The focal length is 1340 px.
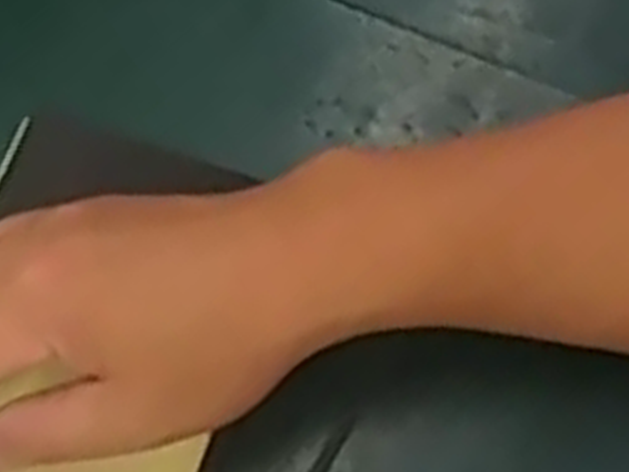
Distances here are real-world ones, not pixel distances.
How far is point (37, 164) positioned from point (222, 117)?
69 mm

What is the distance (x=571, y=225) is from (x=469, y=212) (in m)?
0.031

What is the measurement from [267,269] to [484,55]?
157 mm

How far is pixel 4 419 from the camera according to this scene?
40.5cm

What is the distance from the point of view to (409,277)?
0.401m

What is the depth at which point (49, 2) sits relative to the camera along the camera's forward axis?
49.7 cm

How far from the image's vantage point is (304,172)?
16.16 inches

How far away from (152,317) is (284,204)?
0.053 metres

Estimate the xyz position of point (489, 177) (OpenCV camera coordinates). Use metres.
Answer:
(0.053, -0.018, 0.406)

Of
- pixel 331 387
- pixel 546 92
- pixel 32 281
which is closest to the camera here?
pixel 32 281

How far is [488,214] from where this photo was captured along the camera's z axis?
0.402 metres

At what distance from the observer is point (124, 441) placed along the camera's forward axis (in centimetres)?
39.4

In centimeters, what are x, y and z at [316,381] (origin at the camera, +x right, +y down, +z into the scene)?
(0.1, 4.8, 45.0)

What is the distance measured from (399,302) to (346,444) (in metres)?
0.065

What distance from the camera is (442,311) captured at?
0.407 meters

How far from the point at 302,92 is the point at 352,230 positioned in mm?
111

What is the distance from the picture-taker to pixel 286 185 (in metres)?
0.407

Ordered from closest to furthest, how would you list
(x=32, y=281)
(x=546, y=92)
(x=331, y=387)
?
1. (x=32, y=281)
2. (x=331, y=387)
3. (x=546, y=92)

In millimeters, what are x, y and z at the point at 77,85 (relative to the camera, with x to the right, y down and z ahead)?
(-88, -56, 494)

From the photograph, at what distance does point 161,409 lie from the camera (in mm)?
391

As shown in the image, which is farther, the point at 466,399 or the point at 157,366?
the point at 466,399

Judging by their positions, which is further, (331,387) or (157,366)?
(331,387)

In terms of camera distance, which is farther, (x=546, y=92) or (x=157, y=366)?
(x=546, y=92)
